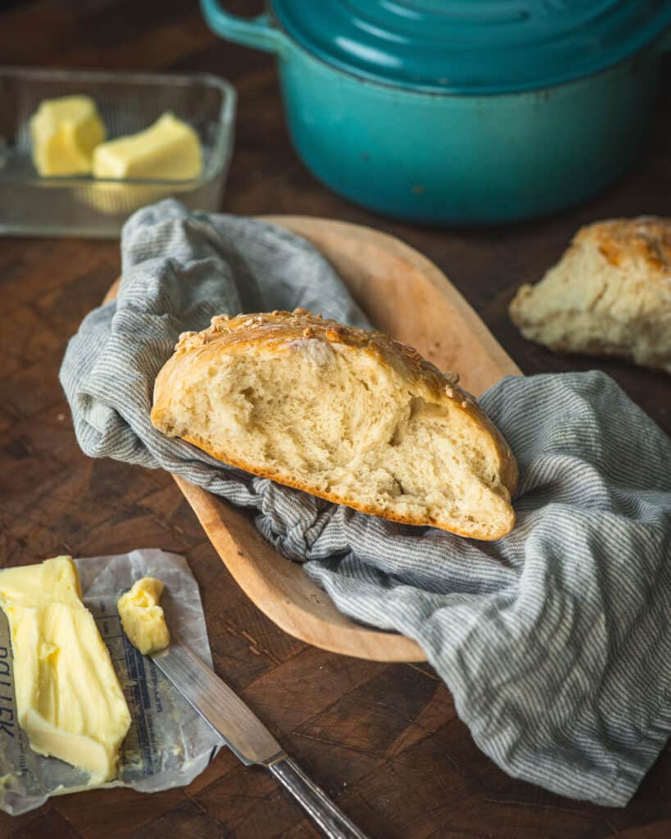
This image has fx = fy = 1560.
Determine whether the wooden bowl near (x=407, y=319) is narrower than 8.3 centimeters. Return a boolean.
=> False
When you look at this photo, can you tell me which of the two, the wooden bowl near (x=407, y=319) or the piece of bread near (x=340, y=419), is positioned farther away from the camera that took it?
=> The wooden bowl
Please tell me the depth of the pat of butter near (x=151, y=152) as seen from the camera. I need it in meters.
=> Roughly 0.993 meters
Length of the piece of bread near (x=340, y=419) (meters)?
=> Roughly 0.168 meters
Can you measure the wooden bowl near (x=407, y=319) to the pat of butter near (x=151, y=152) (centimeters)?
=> Roughly 23.1 centimeters
